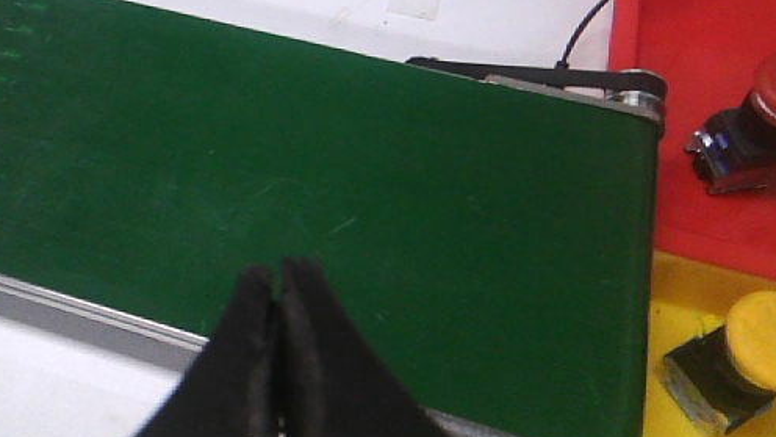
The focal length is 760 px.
The horizontal offset in the image from the tool tip to the red plastic tray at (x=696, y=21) is 0.243 m to the right.
Projected onto the approach axis, the distance from the fingertips to the yellow button comes to 0.137 m.
Measured left/right from the fingertips, the long green conveyor belt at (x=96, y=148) sits 0.080 m to the left.
